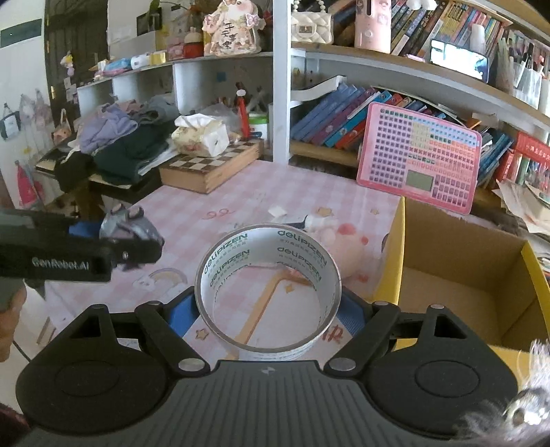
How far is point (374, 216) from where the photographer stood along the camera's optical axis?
487 millimetres

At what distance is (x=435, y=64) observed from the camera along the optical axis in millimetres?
413

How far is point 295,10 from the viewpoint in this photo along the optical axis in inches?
18.25

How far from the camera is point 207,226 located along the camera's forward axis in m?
0.46

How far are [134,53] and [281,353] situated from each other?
56.55 inches

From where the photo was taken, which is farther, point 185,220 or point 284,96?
point 284,96

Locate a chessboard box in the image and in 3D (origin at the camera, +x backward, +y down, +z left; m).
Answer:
(210, 169), at (-0.549, -0.132, 0.122)

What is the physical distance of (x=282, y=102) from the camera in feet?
1.96

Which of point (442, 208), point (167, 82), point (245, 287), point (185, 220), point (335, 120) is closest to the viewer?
point (245, 287)

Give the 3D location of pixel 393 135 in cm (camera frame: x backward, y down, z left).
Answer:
(-54.2, -22.8, -31.1)

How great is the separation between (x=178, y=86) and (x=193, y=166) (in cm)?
43.6

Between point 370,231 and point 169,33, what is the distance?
3.803 ft

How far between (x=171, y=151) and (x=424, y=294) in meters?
0.67

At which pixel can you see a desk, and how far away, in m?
(213,206), 0.514 m

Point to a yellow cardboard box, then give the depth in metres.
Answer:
(457,275), 0.324 metres

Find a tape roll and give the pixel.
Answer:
(268, 296)

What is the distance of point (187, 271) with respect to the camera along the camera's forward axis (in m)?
0.37

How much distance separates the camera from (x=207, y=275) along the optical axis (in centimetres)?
12.7

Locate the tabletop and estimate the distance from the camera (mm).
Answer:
(237, 206), 514 mm

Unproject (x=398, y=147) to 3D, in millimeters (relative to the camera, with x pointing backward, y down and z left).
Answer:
(-542, -198, -323)

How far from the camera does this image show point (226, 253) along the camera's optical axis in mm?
142

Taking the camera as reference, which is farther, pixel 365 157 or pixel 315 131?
pixel 315 131
